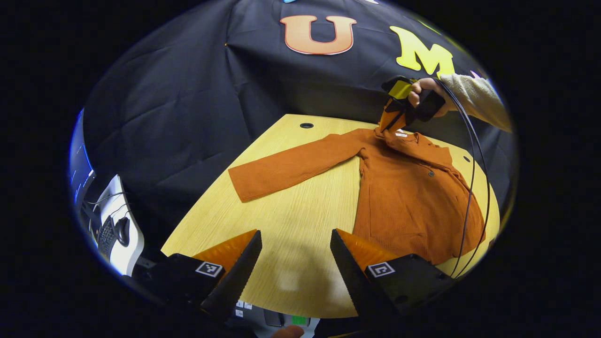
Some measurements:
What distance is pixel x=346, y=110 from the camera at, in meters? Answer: 0.569m.
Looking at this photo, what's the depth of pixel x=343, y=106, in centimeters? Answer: 55.6cm.
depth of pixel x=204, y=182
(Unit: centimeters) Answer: 70.5cm.
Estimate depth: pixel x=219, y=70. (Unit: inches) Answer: 16.3in.
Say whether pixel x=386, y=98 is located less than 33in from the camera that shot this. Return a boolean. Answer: True
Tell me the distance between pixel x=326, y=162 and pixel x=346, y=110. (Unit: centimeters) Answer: 36.9cm.
